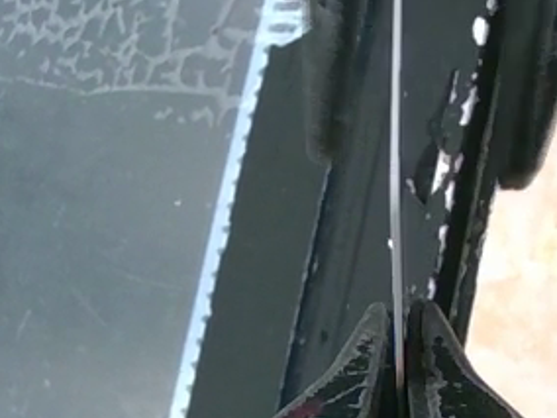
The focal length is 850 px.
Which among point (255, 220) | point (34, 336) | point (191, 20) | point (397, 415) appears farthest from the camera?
point (34, 336)

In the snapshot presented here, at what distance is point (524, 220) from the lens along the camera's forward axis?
0.312 m

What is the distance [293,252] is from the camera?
1.240ft

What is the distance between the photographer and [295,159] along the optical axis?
387 millimetres

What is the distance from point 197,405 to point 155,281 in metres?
0.067

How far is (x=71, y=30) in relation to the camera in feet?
1.718

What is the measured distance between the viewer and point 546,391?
0.294 metres

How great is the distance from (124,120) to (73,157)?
0.044m

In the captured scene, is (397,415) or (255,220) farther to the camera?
(255,220)

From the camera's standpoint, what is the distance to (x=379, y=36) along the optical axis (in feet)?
1.225

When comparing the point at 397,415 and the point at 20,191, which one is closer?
the point at 397,415

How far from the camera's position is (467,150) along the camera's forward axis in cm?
33.5

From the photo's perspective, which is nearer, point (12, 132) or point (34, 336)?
point (34, 336)

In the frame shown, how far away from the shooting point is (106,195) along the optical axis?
472 mm

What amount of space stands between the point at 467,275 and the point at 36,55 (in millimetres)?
330

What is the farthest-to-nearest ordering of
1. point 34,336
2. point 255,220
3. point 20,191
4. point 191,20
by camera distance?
point 20,191, point 34,336, point 191,20, point 255,220

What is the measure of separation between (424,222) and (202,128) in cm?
13.8

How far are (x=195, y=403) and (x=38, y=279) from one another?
0.471ft

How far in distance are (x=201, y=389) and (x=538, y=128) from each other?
0.993 ft

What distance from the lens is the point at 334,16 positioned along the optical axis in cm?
11.8

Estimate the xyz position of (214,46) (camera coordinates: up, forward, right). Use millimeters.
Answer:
(82, 438, -30)

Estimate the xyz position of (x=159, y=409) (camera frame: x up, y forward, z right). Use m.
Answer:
(-0.094, 0.416, -0.054)

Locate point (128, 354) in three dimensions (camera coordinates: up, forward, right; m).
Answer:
(-0.071, 0.437, -0.071)
